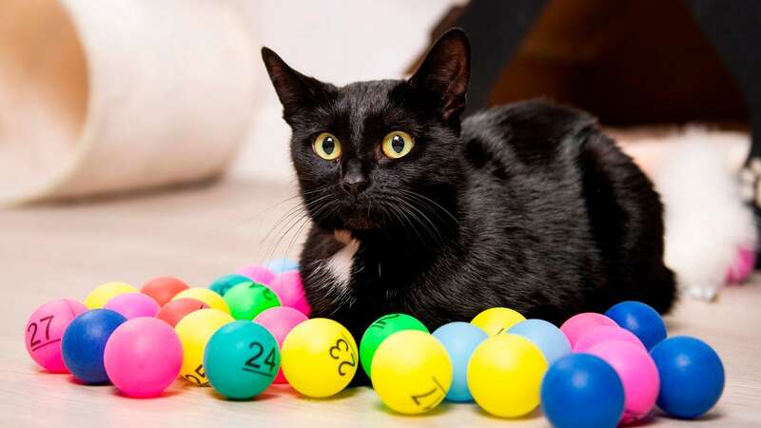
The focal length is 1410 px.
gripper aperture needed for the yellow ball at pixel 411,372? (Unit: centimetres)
I'd estimate 4.1cm.
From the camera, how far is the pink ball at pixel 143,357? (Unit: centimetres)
69.6cm or so.
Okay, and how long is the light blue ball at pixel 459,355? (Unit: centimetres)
Roughly 4.0cm.
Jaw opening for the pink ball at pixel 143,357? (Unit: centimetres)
Around 4.1cm, I'd say.
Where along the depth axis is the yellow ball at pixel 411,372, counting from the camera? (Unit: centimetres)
It's roughly 67.2cm from the lens.
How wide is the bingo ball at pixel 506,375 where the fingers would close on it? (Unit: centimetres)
My estimate is 4.0cm.
